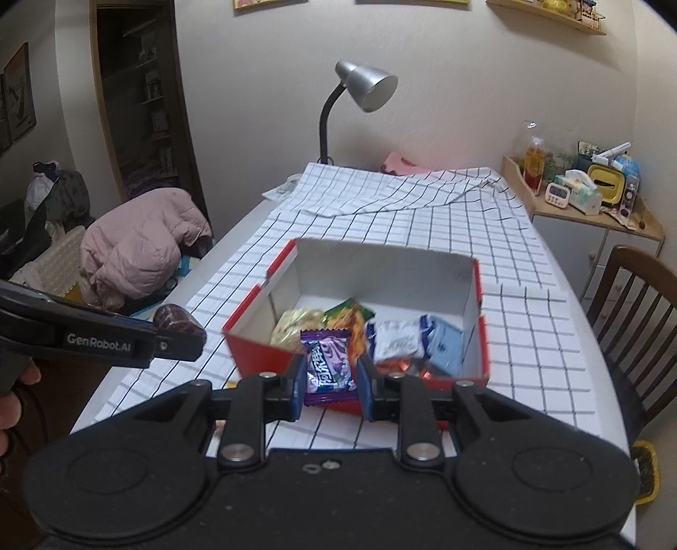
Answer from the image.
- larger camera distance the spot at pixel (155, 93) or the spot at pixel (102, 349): spot at pixel (155, 93)
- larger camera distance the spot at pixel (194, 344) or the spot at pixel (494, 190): spot at pixel (494, 190)
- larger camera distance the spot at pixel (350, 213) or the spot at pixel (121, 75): spot at pixel (121, 75)
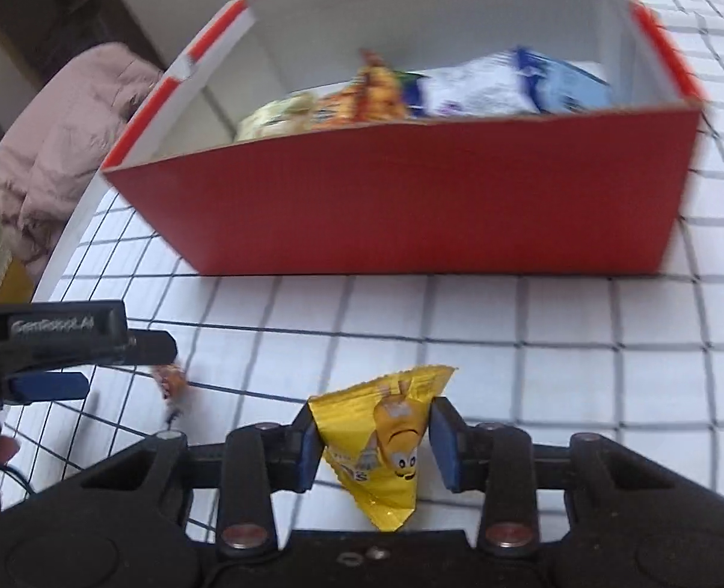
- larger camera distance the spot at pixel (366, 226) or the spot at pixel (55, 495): spot at pixel (366, 226)
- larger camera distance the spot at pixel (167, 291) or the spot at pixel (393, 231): spot at pixel (167, 291)
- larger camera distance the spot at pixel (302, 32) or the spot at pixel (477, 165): spot at pixel (302, 32)
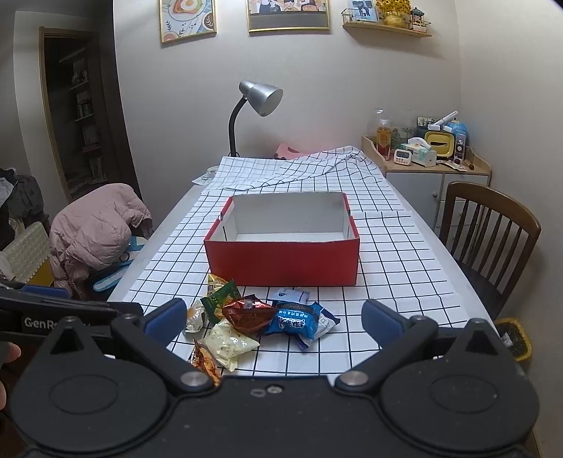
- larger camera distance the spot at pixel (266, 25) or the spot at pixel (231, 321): spot at pixel (266, 25)
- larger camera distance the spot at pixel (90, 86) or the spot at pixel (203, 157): spot at pixel (90, 86)
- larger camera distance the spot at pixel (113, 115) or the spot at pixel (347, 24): spot at pixel (113, 115)
